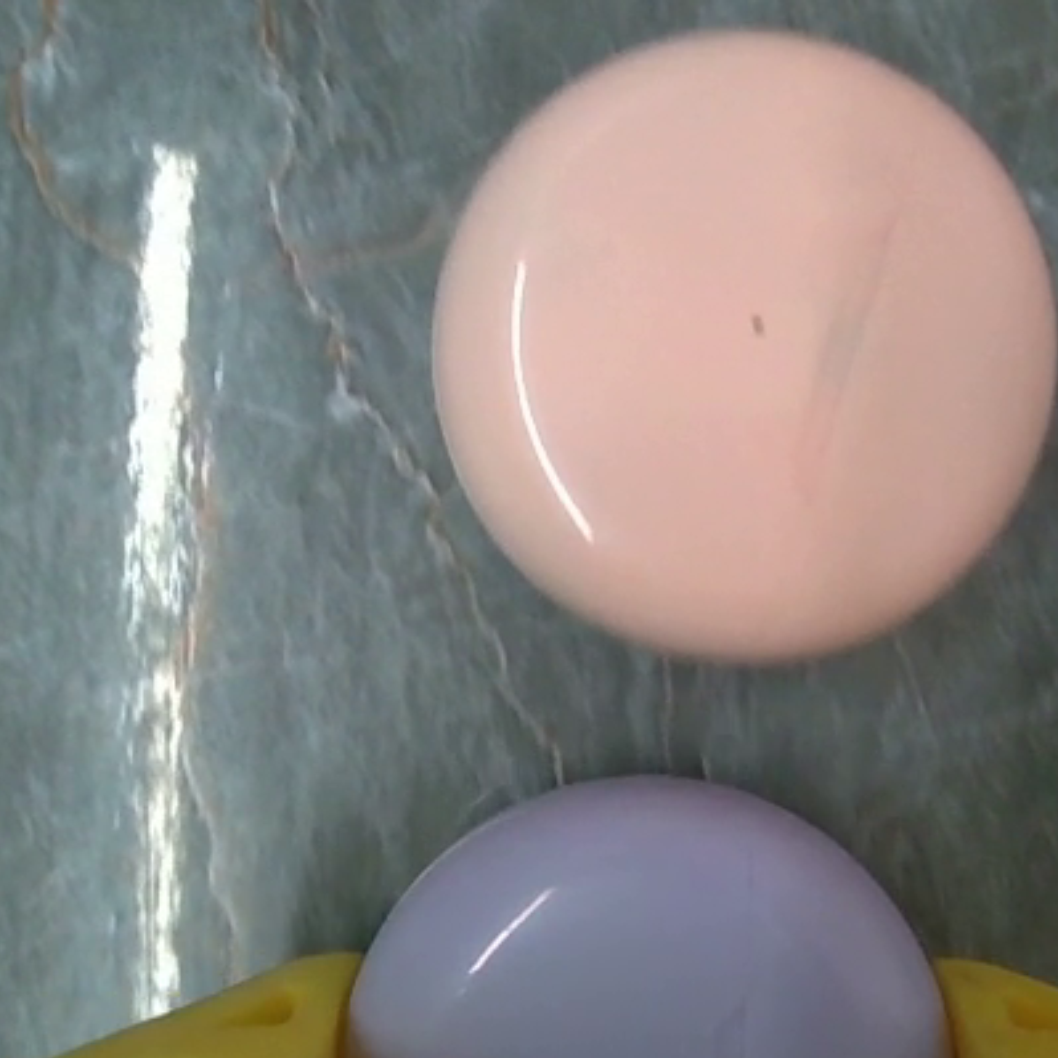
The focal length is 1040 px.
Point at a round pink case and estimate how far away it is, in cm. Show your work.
Position in the image: (746, 346)
Opposite edges: (433, 346), (1056, 346)
Size in pixels = 1056 - 433 = 623 px
Actual size ~ 4.8 cm
Depth = focal length * actual size / size in pixels = 1040 * 4.8 / 623 = 8.0 cm
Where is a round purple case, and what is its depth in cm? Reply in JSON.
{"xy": [648, 969], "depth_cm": 7.6}
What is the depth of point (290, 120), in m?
0.093
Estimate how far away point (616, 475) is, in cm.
7.8
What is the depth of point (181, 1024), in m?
0.078
